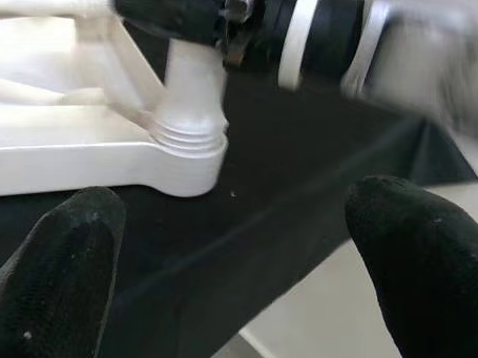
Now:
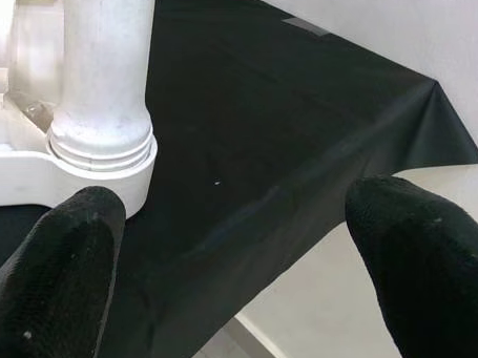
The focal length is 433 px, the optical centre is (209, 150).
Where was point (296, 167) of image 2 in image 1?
[305, 182]
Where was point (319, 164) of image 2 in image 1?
[326, 180]
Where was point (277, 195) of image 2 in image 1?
[289, 207]
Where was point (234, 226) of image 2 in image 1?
[253, 232]
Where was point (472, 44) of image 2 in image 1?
hidden
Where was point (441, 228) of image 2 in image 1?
on the gripper
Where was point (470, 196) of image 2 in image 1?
hidden
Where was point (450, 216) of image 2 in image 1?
on the gripper
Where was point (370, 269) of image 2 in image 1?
on the gripper
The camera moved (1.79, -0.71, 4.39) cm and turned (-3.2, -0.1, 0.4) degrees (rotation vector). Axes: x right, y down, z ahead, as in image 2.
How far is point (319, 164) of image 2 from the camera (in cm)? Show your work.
Same point in image 1: (326, 180)
Lens distortion: small
Corrected for the turn = (326, 180) rotated by (3.2, 0.1, -0.4) degrees = (327, 155)
Shift in y = 155 − 164 = -9 px, too small to triangulate
Depth ≈ 38.8 cm
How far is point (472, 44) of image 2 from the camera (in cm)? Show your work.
Same point in image 1: hidden, so can't triangulate
Depth ≈ 50.7 cm
